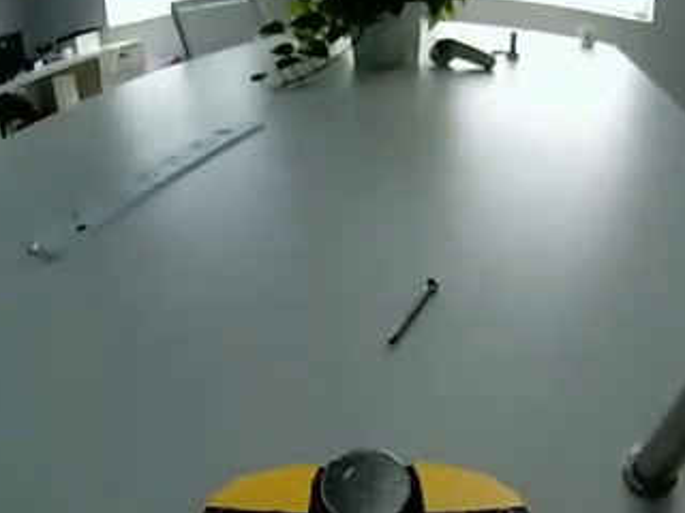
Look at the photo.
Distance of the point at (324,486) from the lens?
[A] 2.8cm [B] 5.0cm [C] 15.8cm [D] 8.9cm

D

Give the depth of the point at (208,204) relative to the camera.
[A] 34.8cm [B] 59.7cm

A

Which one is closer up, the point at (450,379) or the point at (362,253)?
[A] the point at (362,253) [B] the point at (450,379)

B

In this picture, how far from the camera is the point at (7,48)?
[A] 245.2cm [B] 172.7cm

A

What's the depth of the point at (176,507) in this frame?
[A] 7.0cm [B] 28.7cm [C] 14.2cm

C

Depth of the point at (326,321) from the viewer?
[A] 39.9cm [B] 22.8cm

B

